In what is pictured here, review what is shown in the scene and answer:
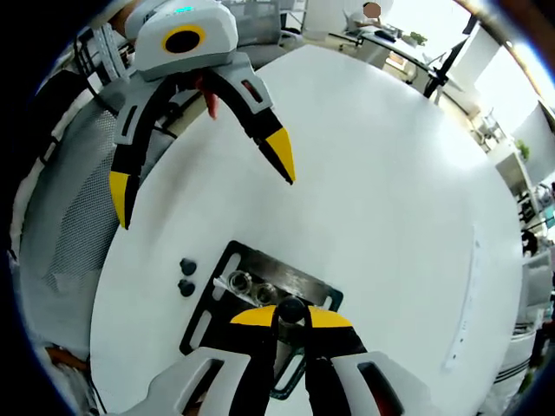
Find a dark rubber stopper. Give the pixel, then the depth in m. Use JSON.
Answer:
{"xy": [291, 312], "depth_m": 0.116}

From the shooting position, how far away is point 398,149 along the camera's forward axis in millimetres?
263

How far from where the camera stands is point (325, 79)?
0.32 meters

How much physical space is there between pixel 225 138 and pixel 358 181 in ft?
0.65

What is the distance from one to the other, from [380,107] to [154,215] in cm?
45.1

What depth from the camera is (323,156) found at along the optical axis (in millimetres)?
240

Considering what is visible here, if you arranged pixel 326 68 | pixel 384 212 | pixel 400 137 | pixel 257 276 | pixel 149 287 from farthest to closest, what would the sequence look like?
1. pixel 326 68
2. pixel 400 137
3. pixel 384 212
4. pixel 149 287
5. pixel 257 276

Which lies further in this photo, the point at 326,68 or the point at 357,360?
the point at 326,68

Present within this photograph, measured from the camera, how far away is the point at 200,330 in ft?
0.52

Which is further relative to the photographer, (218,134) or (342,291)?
(218,134)

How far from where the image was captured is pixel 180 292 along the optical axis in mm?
166

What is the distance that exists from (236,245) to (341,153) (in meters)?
0.19

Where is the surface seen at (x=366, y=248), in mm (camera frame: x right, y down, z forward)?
(97, 34, 204)

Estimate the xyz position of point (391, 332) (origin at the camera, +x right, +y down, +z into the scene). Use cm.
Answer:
(13.4, 14.2, 17.2)

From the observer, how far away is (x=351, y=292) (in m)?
0.19

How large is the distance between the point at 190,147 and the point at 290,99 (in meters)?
0.19

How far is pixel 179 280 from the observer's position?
176 mm

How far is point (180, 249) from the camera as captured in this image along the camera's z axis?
7.37 inches
